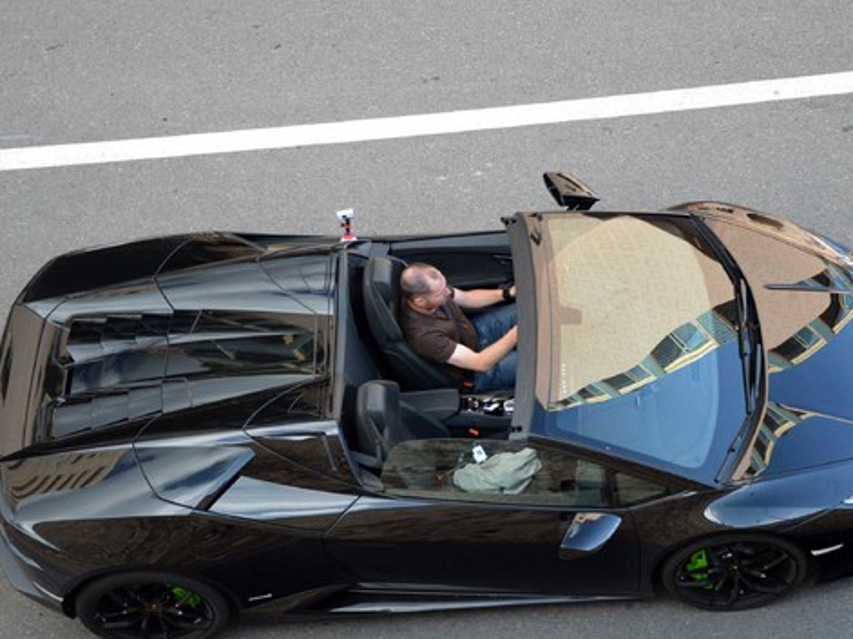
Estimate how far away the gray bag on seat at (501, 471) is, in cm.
518.0
